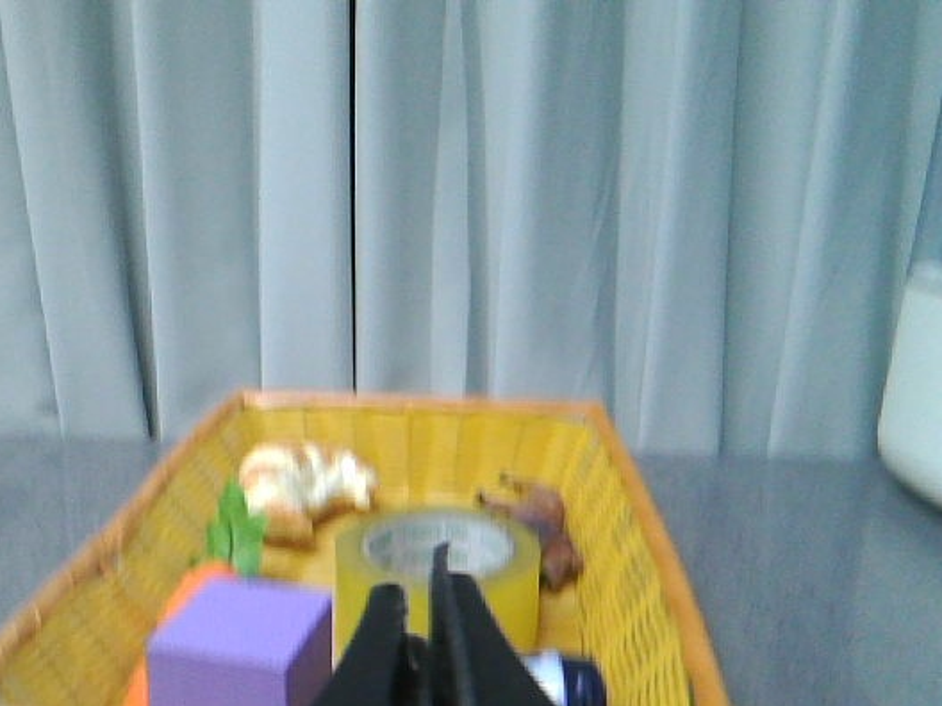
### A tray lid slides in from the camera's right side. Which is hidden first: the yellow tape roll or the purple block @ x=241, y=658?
the yellow tape roll

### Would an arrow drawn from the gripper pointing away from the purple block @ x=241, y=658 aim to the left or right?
right

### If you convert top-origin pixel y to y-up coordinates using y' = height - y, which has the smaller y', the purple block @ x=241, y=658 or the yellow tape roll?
the purple block

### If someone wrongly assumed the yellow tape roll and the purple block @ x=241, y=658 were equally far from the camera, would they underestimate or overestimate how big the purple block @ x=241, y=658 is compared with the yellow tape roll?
overestimate

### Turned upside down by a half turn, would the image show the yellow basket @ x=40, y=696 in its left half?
no

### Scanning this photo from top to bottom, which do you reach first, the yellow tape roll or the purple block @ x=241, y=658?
the yellow tape roll

